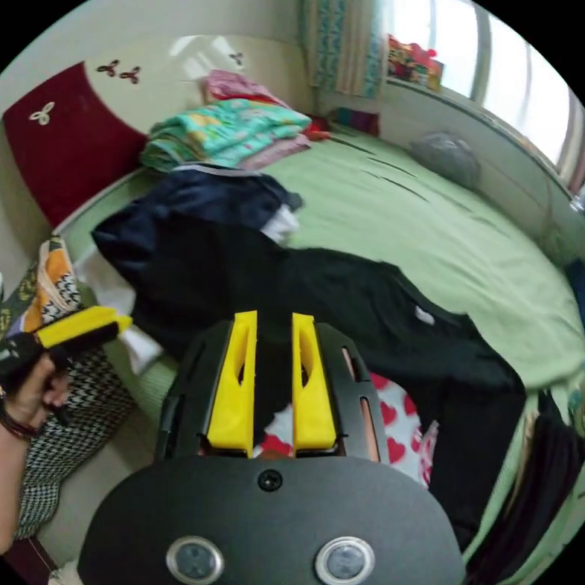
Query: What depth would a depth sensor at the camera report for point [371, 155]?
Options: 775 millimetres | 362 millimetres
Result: 775 millimetres
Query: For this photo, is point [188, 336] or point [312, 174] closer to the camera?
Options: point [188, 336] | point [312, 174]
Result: point [188, 336]
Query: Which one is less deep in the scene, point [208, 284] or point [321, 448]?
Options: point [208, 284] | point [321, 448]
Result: point [321, 448]
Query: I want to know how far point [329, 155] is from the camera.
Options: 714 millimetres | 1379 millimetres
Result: 714 millimetres
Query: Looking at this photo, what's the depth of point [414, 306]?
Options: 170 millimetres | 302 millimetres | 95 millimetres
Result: 302 millimetres
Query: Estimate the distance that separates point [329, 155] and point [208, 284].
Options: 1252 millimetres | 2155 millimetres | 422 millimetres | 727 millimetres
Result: 727 millimetres
